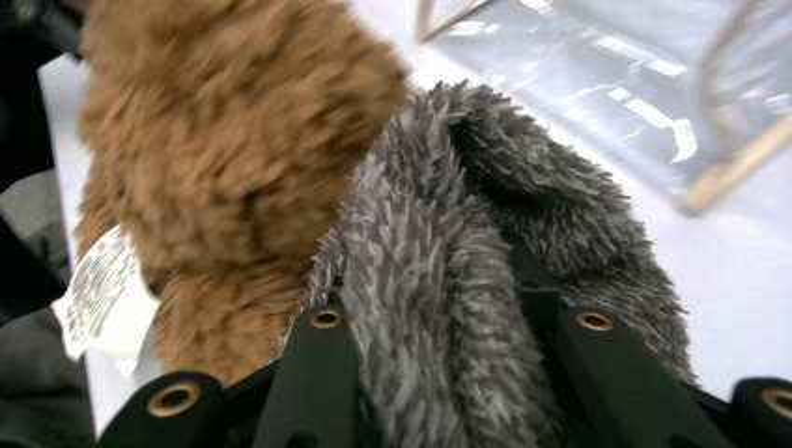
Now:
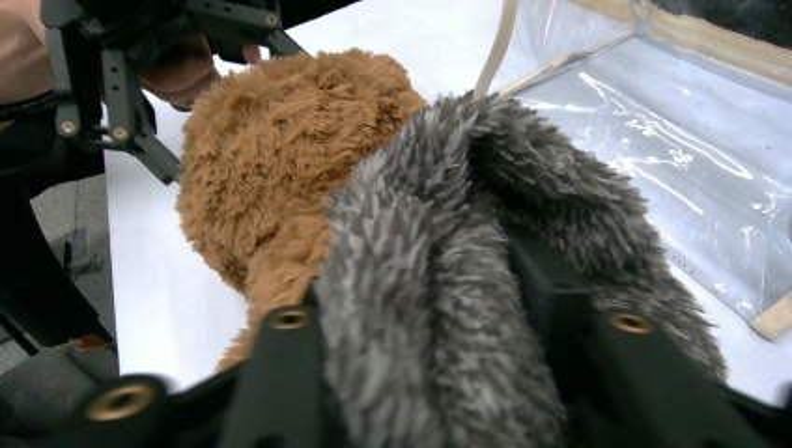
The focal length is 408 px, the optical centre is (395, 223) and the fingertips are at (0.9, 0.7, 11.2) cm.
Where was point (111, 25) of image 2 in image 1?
out of view
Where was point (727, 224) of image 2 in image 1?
[660, 123]
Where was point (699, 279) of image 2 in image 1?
[635, 169]
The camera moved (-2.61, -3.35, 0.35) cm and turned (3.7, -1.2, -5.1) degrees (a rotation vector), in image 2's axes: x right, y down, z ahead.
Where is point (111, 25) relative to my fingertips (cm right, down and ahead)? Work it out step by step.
Match in image 1: out of view, so can't triangulate
Depth ≈ 19.9 cm
Right of the camera ≈ -14.0 cm
Down from the camera ≈ -9.8 cm
From the fingertips = (right, down, depth) - fingertips = (-14.0, -9.8, 19.9) - (0.9, 0.7, 11.2) = (-14.9, -10.5, 8.7) cm
Is that point where the fingertips would close? no
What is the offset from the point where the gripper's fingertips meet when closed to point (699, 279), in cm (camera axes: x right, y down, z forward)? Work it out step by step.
Match in image 1: (635, 169)
Lens distortion: small
Corrected for the turn = (635, 169) rotated by (-3.7, 1.2, 5.1) degrees = (648, 217)
Disparity in y = 217 - 279 = -62 px
Pixels from centre = 217 - 223 = -6 px
Depth = (focal length · move down - pixels from centre · move ahead) / disparity = (408 · (-3.35) - (-6) · 0.35) / (-62) = (-1366.8 - (-2.1)) / (-62) = -1364.7 / (-62) = 22.0 cm
Right of the camera ≈ 16.6 cm
Down from the camera ≈ 3.0 cm
From the fingertips = (right, down, depth) - fingertips = (16.6, 3.0, 22.0) - (0.9, 0.7, 11.2) = (15.7, 2.3, 10.8) cm
Is that point where the fingertips would close? no
